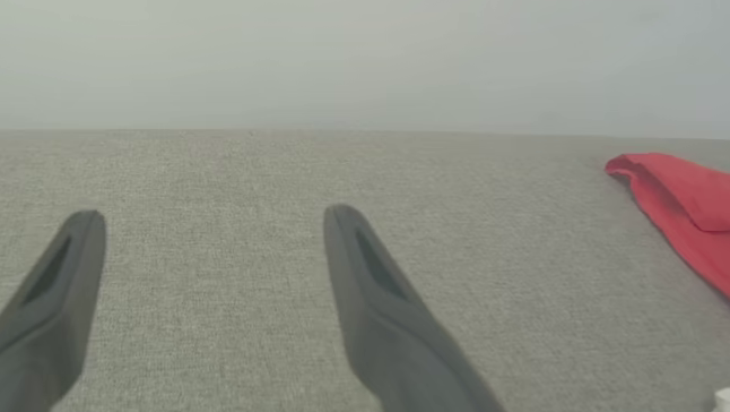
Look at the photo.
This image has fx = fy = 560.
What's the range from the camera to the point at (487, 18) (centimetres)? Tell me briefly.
Somewhere near 62.4 cm.
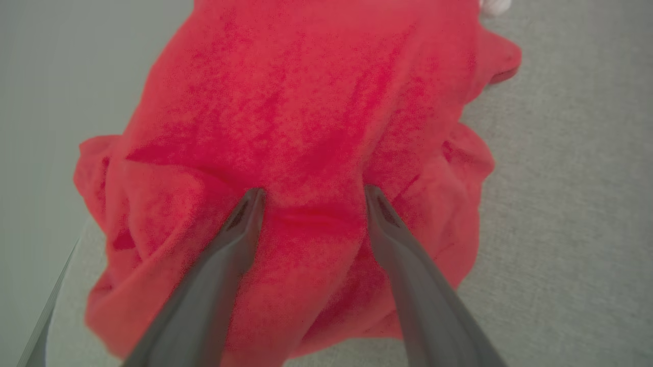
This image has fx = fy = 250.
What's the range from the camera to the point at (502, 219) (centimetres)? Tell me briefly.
Somewhere near 13.5 cm.
